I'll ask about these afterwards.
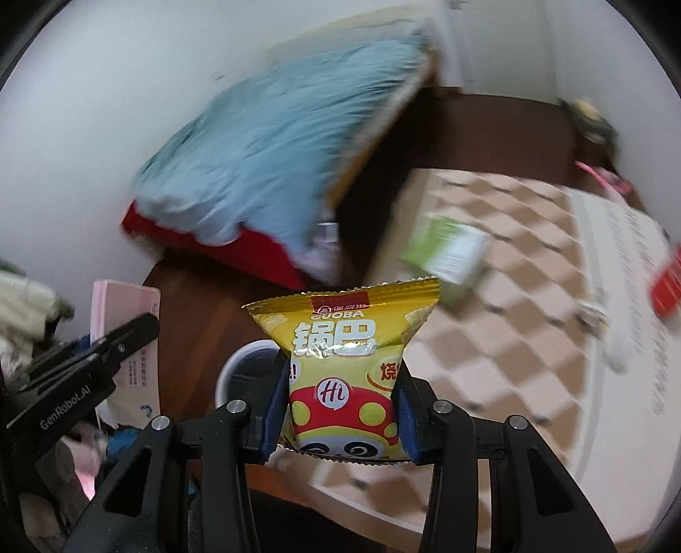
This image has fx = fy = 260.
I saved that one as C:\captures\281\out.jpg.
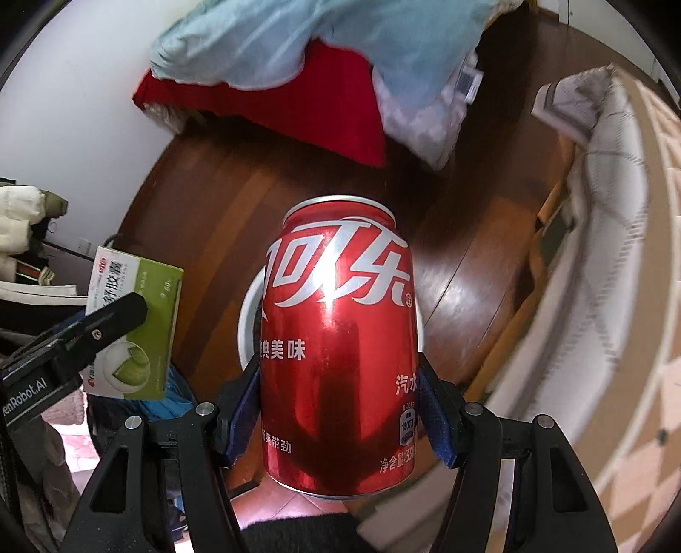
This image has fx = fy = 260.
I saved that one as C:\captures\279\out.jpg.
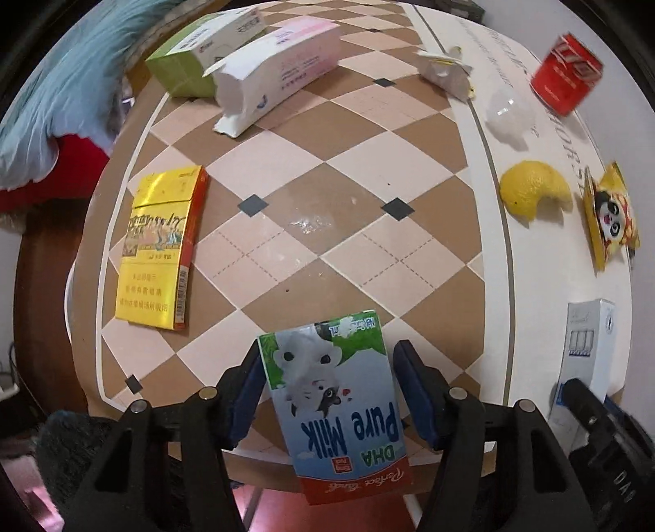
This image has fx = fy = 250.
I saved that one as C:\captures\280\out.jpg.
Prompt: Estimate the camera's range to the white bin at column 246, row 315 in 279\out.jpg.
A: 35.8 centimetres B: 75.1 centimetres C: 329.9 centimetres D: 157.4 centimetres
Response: A

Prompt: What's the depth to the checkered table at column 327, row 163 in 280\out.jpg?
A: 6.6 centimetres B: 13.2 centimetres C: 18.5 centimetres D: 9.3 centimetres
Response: B

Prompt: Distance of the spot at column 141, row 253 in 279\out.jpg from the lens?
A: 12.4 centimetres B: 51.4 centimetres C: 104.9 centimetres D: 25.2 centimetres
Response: C

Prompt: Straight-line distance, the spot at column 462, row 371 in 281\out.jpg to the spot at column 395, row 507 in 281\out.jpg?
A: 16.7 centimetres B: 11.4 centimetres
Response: A

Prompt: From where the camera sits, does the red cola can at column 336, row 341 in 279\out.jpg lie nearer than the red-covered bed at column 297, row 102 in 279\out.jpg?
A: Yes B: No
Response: A

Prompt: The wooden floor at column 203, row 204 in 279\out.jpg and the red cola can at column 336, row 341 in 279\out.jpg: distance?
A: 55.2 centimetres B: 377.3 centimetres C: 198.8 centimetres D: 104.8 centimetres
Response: D

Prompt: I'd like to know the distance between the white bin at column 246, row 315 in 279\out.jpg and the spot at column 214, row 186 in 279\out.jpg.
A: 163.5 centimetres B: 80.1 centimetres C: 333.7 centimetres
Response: B

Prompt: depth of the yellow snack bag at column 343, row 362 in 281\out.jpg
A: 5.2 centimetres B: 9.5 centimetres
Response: B

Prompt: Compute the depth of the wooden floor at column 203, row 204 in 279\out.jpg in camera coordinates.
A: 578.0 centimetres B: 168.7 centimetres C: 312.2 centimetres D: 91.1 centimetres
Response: D

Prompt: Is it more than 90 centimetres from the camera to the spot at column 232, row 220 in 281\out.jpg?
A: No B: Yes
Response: A

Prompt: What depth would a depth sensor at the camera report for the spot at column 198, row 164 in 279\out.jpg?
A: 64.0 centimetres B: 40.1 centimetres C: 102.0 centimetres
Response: C

